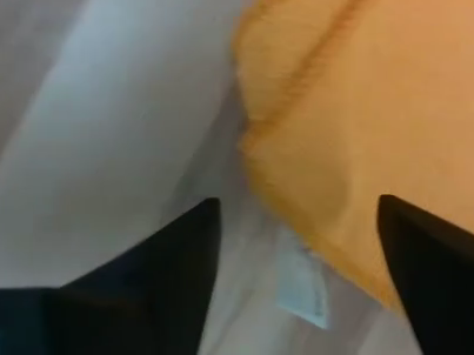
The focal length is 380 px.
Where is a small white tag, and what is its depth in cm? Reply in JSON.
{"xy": [301, 286], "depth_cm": 12.8}
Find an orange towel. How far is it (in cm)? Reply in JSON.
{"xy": [435, 48], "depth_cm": 12.5}
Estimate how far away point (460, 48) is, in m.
0.128
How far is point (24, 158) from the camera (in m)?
0.100
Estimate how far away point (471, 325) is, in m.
0.066
